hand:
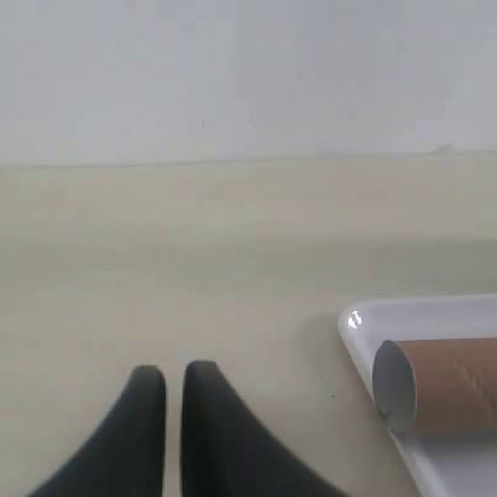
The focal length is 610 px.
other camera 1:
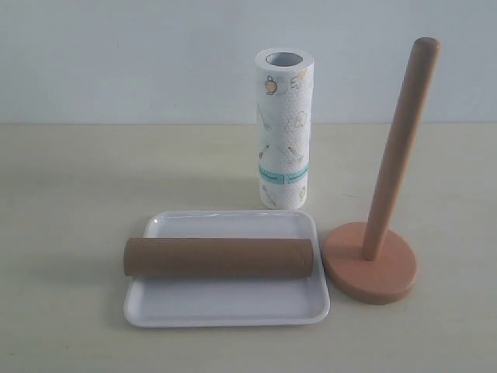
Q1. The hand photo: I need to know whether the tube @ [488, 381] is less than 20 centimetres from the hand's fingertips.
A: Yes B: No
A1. B

